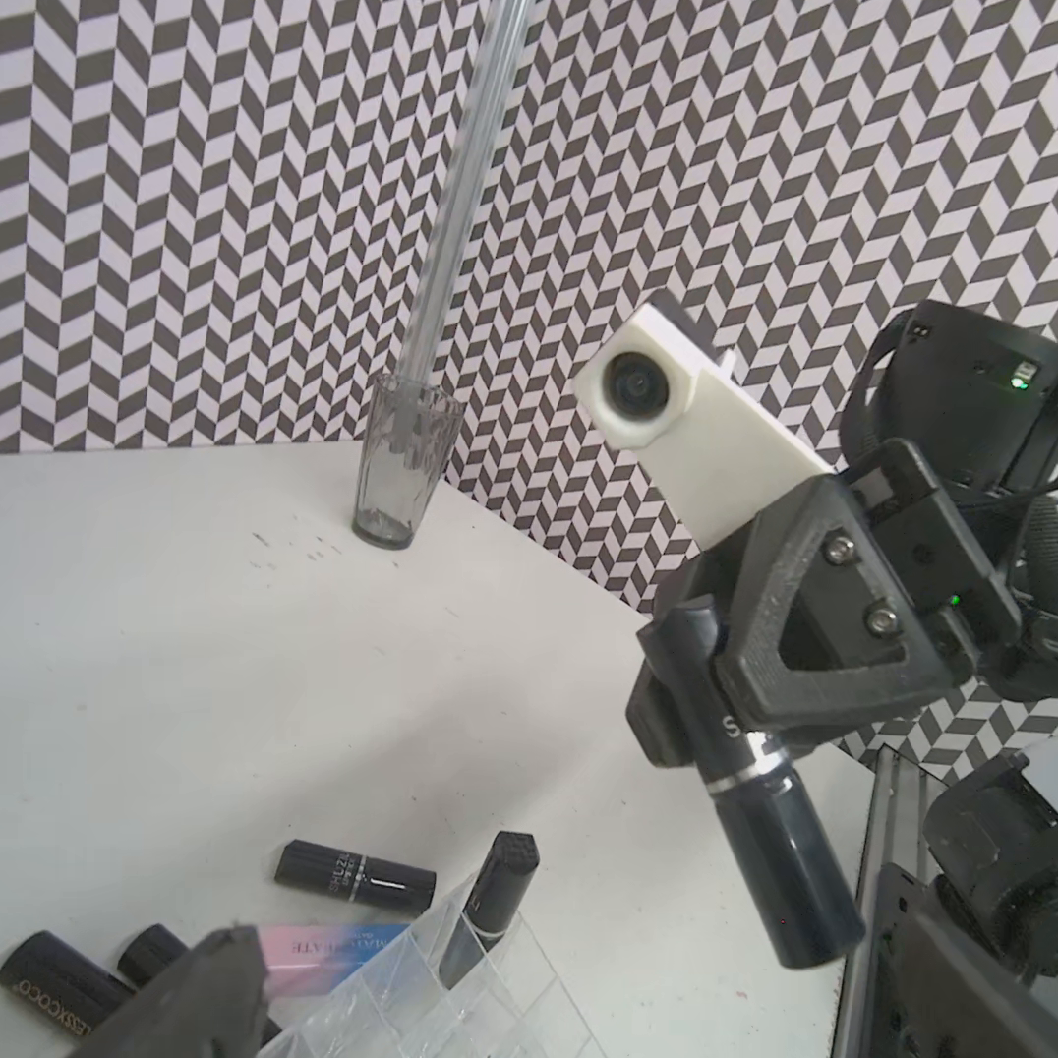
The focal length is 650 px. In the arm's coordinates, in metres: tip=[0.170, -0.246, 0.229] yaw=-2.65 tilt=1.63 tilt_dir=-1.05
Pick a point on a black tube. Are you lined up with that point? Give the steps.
Black tube: pixel (766, 814)
Spot straight below the gripper: below the picture
Error right in the picture ≈ 0.051 m
Error up in the picture ≈ 0.046 m
Picture right, in the arm's axes = (cos(yaw), sin(yaw)) = (cos(-2.65), sin(-2.65)) = (-0.882, -0.472)
Picture up, in the arm's axes = (-sin(yaw), cos(yaw)) = (0.472, -0.882)
Move = error right × picture right + error up × picture up = 0.051 × (-0.882, -0.472) + 0.046 × (0.472, -0.882) = (-0.023, -0.065) m
Goal = tip + move = (0.170, -0.246) + (-0.023, -0.065) = (0.147, -0.311) m
Distance to move = √((-0.023)² + (-0.065)²) = 0.069 m
Lined up (within 0.02 m)? 0.069 ≥ 0.02, so no
